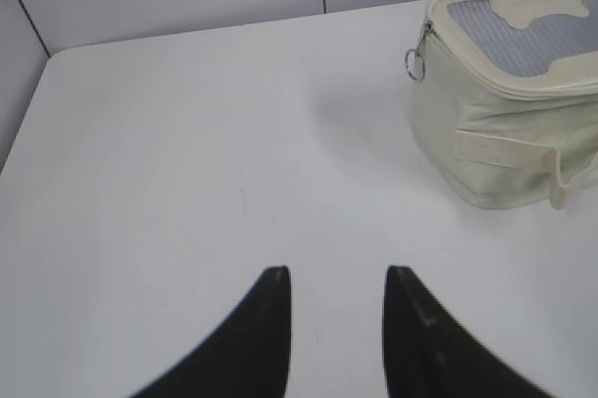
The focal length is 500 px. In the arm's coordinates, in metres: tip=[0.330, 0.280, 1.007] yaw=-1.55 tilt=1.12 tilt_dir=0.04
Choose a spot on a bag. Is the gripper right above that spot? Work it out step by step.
Bag: pixel (507, 148)
Spot straight below the gripper: below the image
Gap right in the image ≈ 0.132 m
Gap up in the image ≈ 0.216 m
Image right, in the arm's axes = (cos(yaw), sin(yaw)) = (cos(-1.55), sin(-1.55)) = (0.021, -1.000)
Image up, in the arm's axes = (-sin(yaw), cos(yaw)) = (1.000, 0.021)
Move = gap right × image right + gap up × image up = 0.132 × (0.021, -1.000) + 0.216 × (1.000, 0.021) = (0.219, -0.127) m
Goal = tip + move = (0.330, 0.280) + (0.219, -0.127) = (0.549, 0.153) m
Length of the move = √(0.219² + (-0.127)²) = 0.253 m
Lined up (within 0.02 m)? 0.253 ≥ 0.02, so no
